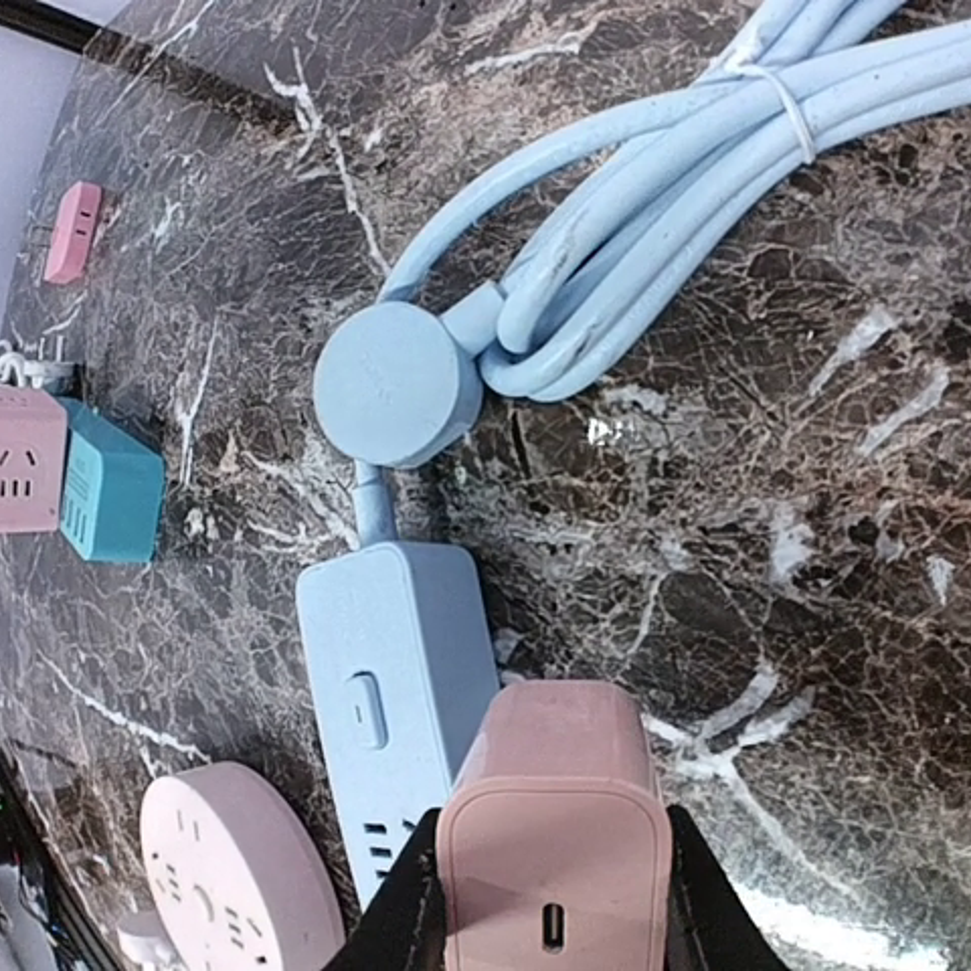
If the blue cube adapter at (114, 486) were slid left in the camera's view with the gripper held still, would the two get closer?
No

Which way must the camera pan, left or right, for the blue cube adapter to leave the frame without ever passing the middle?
Right

